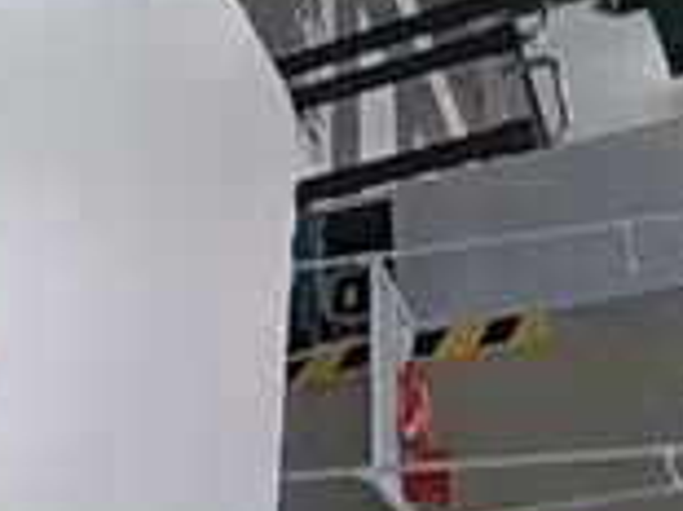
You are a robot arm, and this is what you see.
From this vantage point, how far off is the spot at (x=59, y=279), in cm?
Approx. 41.5 cm.
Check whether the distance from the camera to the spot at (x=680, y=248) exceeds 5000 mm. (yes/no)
No.
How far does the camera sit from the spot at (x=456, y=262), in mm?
Approx. 2416 mm.
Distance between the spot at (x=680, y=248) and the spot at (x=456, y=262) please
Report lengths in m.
Approx. 0.515 m.
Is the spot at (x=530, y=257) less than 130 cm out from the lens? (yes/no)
No.
